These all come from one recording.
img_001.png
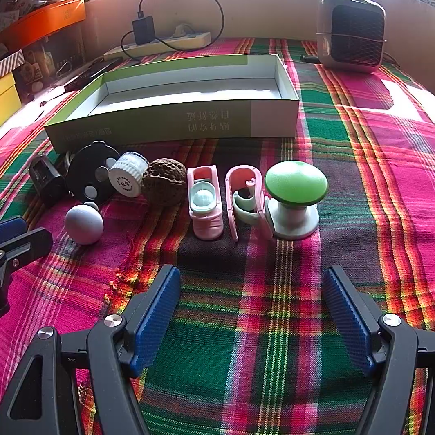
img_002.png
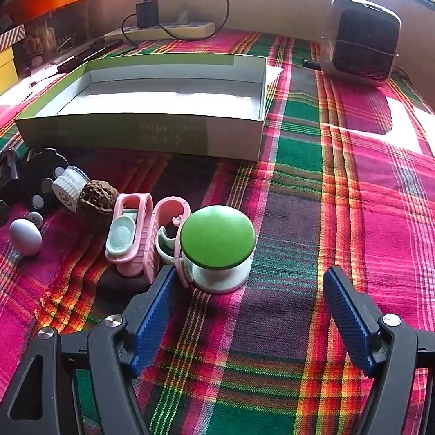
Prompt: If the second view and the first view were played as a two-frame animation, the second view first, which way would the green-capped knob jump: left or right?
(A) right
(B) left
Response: A

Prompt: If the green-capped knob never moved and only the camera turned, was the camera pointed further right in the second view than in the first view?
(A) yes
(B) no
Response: A

